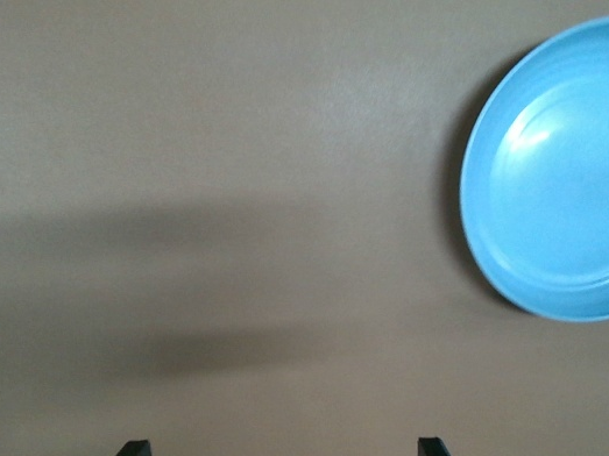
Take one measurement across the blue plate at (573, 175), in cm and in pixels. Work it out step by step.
Physical span ≈ 19.0 cm
Edge pixels: (573, 28), (573, 320)
Apparent span = 320 - 28 = 292 px
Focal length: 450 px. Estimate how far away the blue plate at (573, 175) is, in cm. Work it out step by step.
Distance = focal length * physical span / apparent span = 450 * 19.0 / 292 = 29.3 cm
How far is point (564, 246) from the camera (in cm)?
32.4
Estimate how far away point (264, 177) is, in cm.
30.6
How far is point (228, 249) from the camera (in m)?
0.317
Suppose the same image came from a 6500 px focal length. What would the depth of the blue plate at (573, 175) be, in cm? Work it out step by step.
Distance = focal length * physical span / apparent span = 6500 * 19.0 / 292 = 422.9 cm
